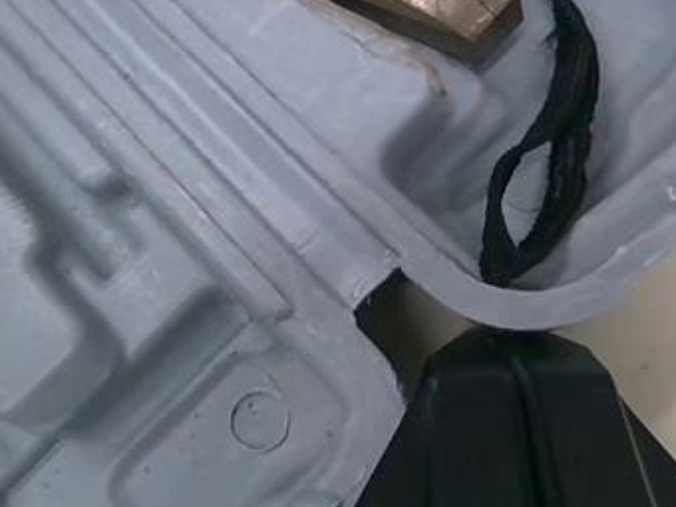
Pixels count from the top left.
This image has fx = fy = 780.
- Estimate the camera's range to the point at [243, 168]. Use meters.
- Approximately 0.098m.
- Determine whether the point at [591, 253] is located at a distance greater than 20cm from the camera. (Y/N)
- N
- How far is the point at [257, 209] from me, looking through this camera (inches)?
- Close to 3.8in.
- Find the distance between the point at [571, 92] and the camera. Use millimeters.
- 97mm or so.
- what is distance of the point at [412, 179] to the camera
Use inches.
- 3.9in.
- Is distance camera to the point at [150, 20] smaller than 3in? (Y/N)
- N
